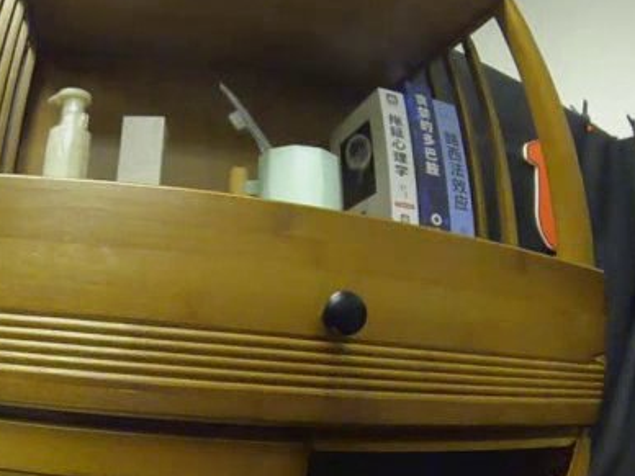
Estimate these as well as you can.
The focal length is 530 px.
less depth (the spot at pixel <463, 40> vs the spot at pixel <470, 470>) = the spot at pixel <470, 470>
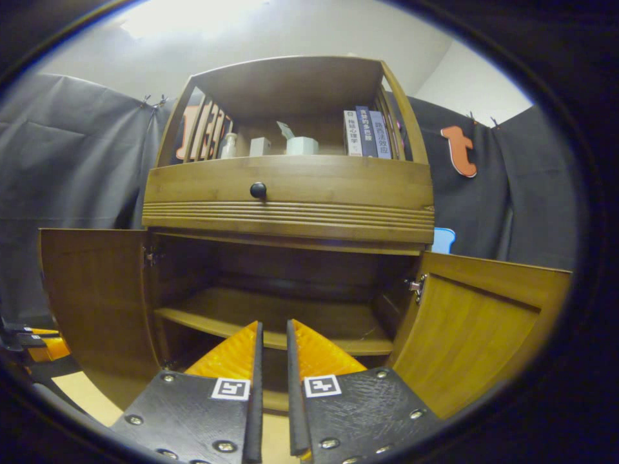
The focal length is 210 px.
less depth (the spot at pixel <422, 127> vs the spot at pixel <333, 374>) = the spot at pixel <333, 374>
